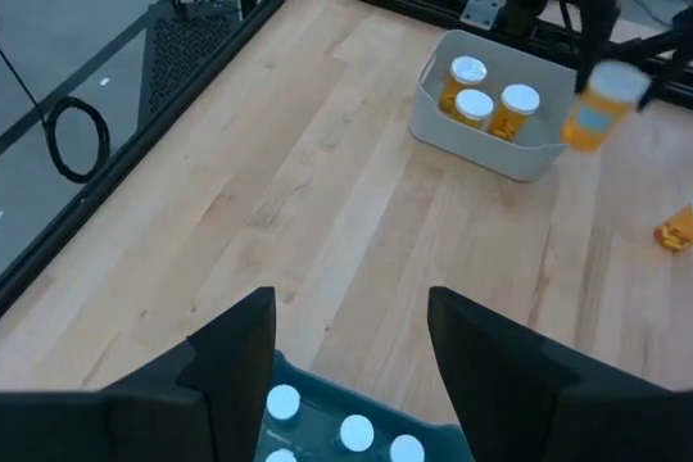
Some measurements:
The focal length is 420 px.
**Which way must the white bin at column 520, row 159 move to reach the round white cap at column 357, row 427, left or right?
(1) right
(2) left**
(2) left

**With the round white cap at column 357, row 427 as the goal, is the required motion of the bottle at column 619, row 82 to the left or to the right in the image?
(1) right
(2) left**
(2) left

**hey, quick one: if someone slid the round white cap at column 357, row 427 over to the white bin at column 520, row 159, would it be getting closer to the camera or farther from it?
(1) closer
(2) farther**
(2) farther

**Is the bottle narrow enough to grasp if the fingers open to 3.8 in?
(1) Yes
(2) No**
(1) Yes

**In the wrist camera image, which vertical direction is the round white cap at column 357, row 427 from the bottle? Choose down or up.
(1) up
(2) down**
(2) down

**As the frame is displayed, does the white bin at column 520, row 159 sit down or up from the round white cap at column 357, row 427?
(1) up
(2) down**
(1) up

